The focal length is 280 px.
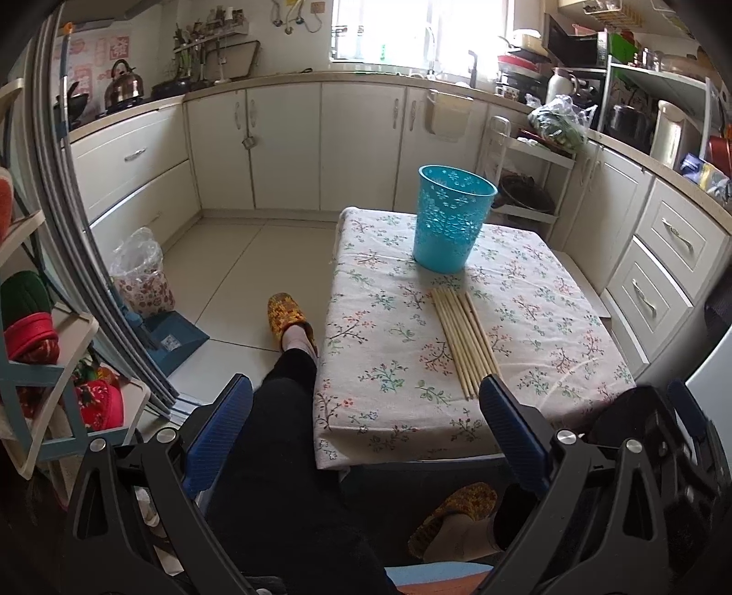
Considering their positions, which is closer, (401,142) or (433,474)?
(433,474)

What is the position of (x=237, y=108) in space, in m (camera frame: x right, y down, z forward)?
(-0.596, -0.897, 1.013)

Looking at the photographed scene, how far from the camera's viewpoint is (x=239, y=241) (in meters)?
1.27

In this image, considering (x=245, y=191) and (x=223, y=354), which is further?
(x=245, y=191)

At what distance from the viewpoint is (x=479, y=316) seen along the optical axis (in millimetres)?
401

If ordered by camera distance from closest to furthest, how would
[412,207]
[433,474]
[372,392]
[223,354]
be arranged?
[372,392] → [433,474] → [223,354] → [412,207]

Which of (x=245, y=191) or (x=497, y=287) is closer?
(x=497, y=287)

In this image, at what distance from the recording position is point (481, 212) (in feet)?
1.27

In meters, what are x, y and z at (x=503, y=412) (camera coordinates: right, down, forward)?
(0.050, 0.041, 0.086)

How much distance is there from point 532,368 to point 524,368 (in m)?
0.01

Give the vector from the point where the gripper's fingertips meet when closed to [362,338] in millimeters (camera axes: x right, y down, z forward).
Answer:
(-1, 16, 221)

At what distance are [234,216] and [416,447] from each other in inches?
60.08

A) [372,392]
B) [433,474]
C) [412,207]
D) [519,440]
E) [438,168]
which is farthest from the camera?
[412,207]

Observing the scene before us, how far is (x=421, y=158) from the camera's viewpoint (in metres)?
1.14

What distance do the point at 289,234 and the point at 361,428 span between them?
1.23 metres

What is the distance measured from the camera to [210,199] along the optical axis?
1.35m

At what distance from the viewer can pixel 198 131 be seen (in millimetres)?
1078

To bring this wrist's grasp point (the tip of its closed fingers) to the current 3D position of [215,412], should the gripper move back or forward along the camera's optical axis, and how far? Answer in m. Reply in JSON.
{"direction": "back", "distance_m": 0.052}

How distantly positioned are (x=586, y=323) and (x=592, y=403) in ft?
0.57

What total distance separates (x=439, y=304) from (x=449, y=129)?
3.010ft

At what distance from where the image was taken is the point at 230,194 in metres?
1.33

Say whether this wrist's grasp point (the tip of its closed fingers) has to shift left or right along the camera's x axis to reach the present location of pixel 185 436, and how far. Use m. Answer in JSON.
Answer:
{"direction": "left", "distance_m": 0.053}

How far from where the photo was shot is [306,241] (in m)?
1.30

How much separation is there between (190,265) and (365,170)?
92.6cm

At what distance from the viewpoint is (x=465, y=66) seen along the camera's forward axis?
112.2cm

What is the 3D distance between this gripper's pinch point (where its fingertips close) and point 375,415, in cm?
16.3

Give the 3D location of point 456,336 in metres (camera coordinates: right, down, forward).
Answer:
(0.125, 0.051, 0.361)
